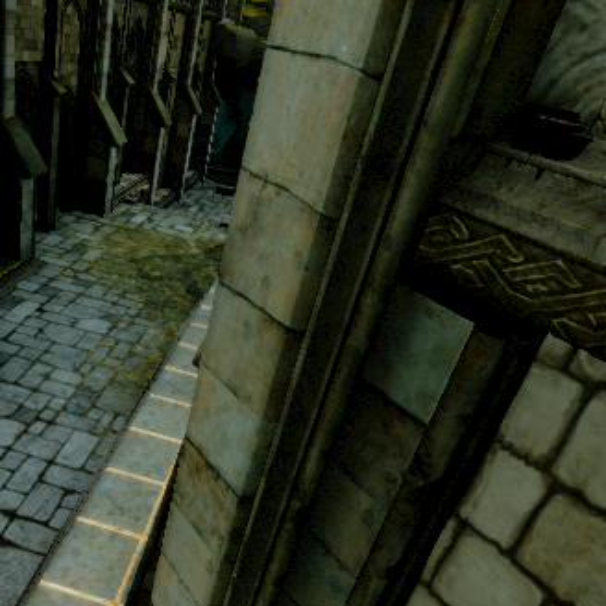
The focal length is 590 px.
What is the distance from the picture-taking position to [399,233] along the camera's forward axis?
165 centimetres

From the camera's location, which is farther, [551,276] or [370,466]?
[370,466]

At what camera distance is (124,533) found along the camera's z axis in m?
7.20

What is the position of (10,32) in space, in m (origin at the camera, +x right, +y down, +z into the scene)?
(-6.42, -5.81, 12.79)

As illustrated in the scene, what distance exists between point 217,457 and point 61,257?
50.0 feet

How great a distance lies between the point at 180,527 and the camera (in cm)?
232

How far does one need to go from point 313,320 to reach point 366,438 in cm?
47

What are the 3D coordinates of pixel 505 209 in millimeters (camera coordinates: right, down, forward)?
(502, -225, 1683)

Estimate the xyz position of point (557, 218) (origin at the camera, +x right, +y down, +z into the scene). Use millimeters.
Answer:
(597, -188, 1602)

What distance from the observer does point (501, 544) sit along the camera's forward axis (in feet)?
5.58

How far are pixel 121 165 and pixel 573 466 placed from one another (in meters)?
23.4

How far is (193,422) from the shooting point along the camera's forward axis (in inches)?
86.0

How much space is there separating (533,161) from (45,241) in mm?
17030

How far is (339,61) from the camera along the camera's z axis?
5.16 ft

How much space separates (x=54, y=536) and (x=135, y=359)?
514 centimetres

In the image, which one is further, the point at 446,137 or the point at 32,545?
the point at 32,545

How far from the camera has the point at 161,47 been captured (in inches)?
952

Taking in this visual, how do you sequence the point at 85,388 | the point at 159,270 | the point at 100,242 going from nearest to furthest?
the point at 85,388
the point at 159,270
the point at 100,242

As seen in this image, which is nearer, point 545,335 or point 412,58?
point 412,58

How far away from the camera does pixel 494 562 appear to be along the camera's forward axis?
1.72m

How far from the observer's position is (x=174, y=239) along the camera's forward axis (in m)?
19.6

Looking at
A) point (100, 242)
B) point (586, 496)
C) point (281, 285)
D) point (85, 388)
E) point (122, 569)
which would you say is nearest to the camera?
point (586, 496)

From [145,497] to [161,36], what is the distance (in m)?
20.8
